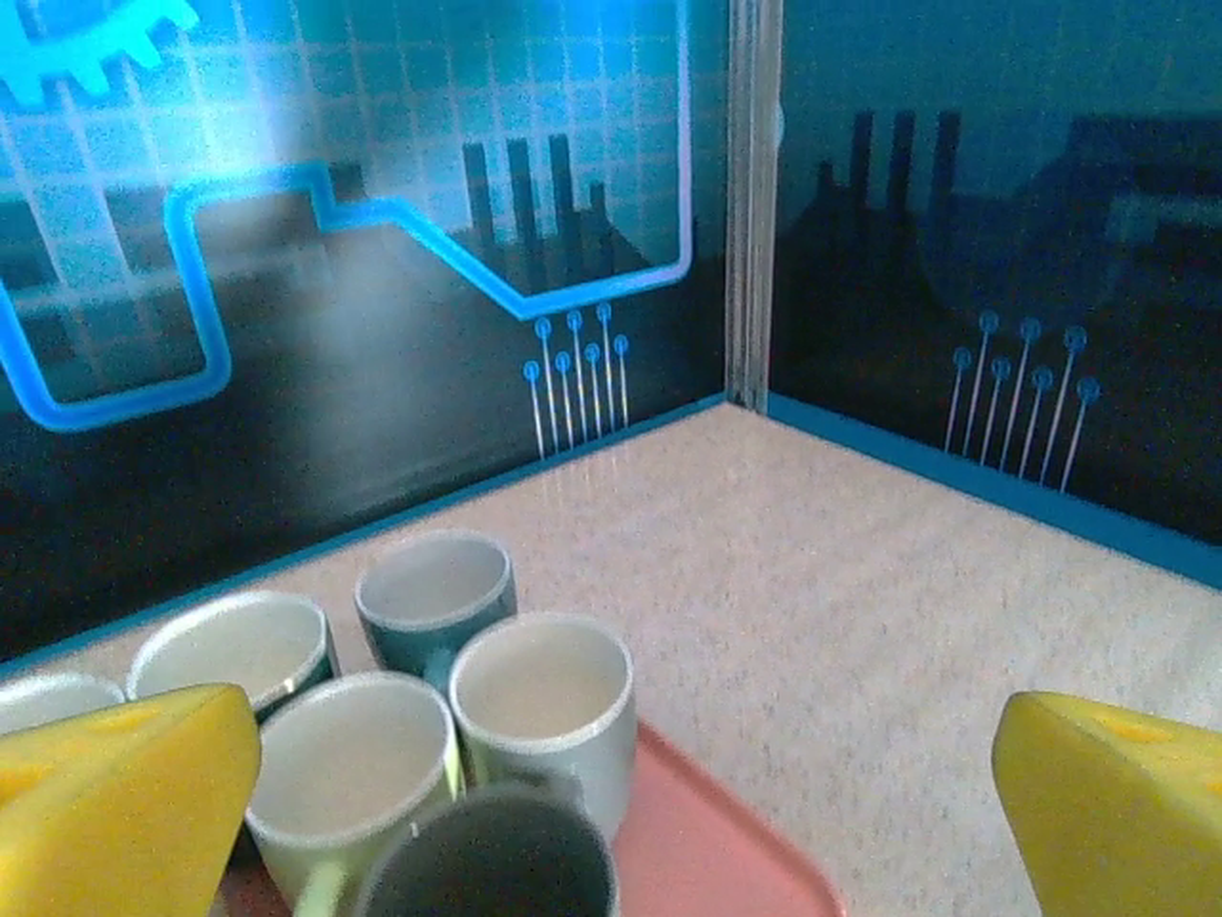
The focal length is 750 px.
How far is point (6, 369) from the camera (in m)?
0.48
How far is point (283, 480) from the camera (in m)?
0.61
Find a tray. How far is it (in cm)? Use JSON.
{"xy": [697, 854], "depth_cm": 35.1}
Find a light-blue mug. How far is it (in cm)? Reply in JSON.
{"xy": [440, 587], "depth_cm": 41.7}
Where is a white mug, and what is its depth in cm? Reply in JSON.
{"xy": [358, 753], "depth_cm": 31.1}
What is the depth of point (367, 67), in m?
0.55
